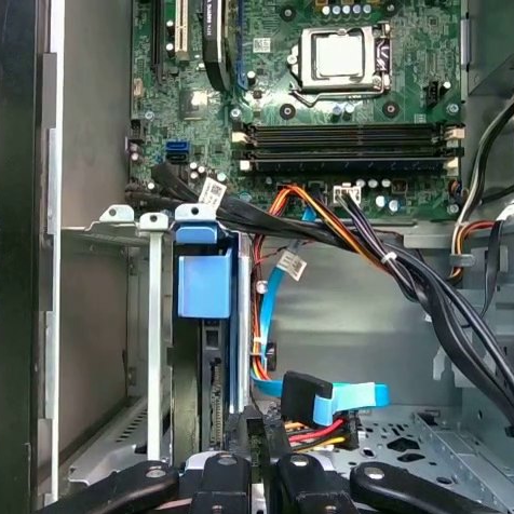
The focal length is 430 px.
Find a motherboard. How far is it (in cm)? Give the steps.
Position in the image: (330, 97)
Edges: (132, 110), (461, 110)
Size in pixels = 461 − 132 = 329 px
True size ≈ 24.5 cm
Distance = focal length × true size / size in pixels = 430 × 24.5 / 329 = 32.0 cm
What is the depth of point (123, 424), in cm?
26.1
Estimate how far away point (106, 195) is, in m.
0.28
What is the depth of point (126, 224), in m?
0.20
